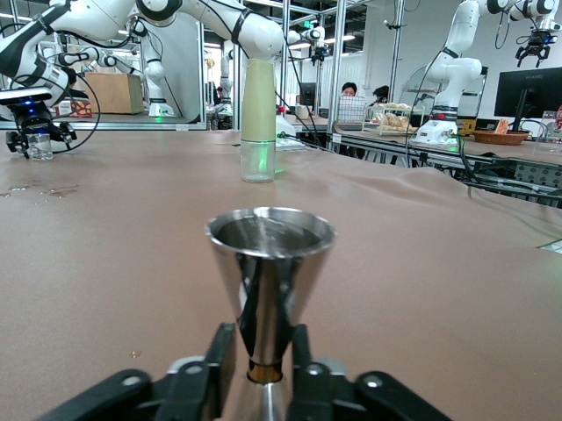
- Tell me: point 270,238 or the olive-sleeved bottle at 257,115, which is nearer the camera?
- Point 270,238 is closer.
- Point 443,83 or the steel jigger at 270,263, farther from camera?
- Looks like point 443,83.
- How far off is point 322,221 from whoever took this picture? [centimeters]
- Estimated at 13.2 centimeters.
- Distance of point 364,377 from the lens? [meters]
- Maybe 0.110 meters.
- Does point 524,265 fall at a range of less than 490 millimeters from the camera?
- yes
